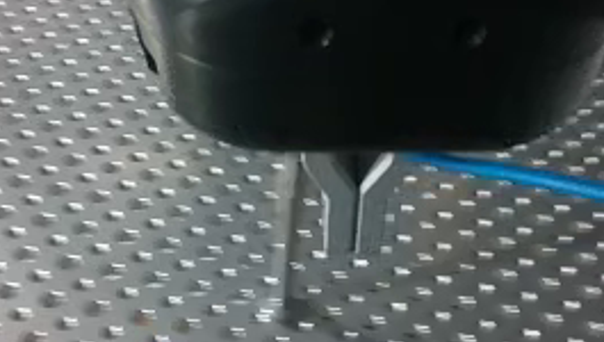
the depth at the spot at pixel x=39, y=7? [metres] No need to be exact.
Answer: 0.44 m
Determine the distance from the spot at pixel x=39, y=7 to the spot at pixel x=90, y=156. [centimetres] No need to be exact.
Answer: 13 cm
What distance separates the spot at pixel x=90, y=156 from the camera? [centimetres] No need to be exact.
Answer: 36 cm
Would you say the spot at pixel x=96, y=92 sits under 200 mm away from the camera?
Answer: nope
